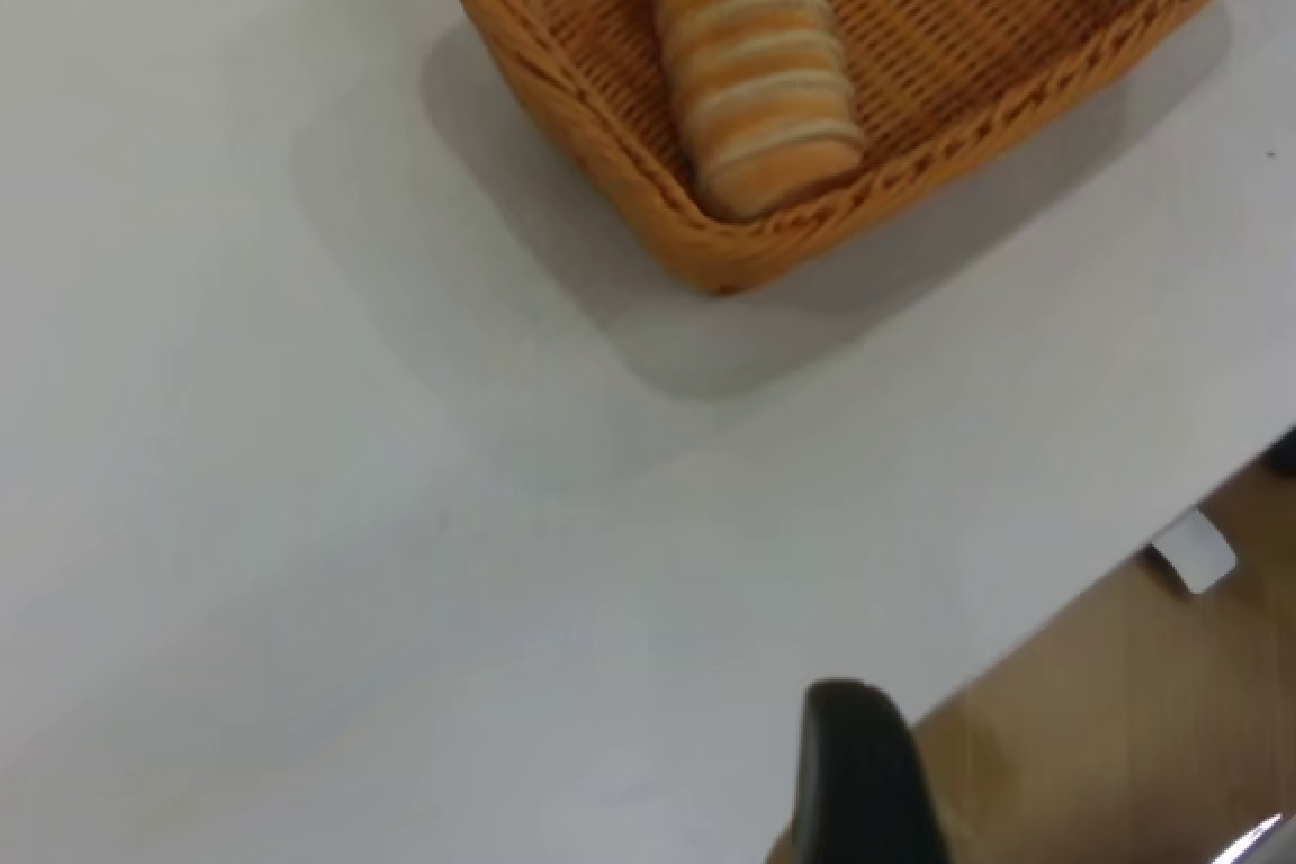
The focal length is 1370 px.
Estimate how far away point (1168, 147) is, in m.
0.543
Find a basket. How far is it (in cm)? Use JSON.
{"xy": [984, 16], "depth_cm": 55.4}
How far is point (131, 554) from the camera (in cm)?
47.9
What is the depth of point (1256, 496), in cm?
140.3
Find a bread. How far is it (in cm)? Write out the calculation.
Pixel: (752, 55)
Endpoints: (666, 73), (836, 30)
Span in the image = √((836 - 666)² + (73 - 30)²) = 175 px
True span ≈ 6.3 cm
Distance = focal length × true span / span in the image = 1370 × 6.3 / 175 = 49.3 cm
